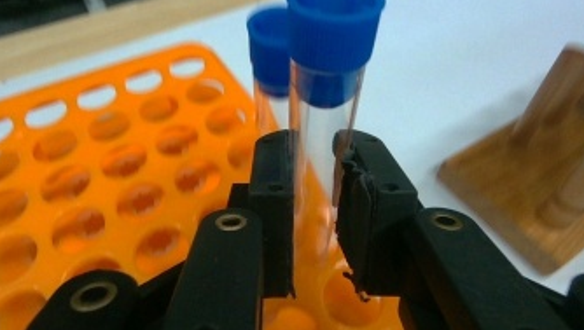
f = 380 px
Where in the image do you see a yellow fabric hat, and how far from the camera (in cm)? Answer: No yellow fabric hat in view, so I can't say.
